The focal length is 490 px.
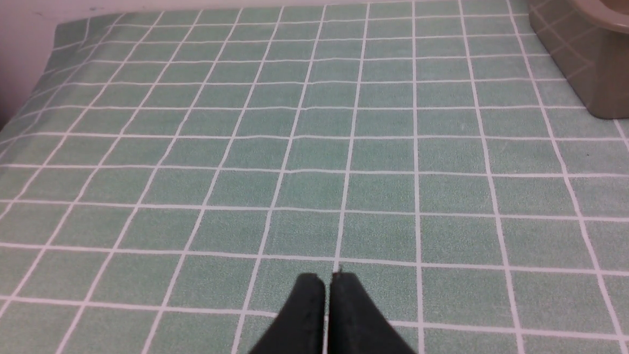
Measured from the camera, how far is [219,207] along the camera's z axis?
33.7 cm

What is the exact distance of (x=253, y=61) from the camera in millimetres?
480

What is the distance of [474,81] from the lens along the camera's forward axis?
420 mm

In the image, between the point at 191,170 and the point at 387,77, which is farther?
the point at 387,77

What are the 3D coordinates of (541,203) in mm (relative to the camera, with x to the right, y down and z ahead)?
(146, 17, 315)

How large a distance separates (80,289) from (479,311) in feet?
0.77

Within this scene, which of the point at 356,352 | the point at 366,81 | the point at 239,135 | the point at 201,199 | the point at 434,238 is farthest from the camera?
the point at 366,81

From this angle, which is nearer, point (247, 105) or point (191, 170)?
point (191, 170)

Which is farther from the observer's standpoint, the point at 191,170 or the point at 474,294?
the point at 191,170

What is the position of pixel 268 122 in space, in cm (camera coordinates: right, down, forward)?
(-3.8, -4.5, 40.4)

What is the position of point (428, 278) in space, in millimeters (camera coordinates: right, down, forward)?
(66, 59, 280)

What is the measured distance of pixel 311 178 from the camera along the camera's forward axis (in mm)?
350

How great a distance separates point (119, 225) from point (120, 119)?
0.428 feet

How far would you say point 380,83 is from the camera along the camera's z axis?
43.2 centimetres

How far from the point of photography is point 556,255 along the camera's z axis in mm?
285

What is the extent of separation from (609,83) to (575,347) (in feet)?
0.65

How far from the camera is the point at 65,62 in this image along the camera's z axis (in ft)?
1.75

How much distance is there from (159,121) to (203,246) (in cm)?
15.3

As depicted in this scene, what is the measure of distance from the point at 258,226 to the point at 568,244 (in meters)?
0.19

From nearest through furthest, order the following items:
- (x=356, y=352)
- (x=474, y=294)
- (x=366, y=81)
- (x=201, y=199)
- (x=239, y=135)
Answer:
(x=356, y=352), (x=474, y=294), (x=201, y=199), (x=239, y=135), (x=366, y=81)

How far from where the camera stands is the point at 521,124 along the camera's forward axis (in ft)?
1.23

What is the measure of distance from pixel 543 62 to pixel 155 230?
35.2 centimetres

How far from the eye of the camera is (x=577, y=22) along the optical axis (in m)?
0.36
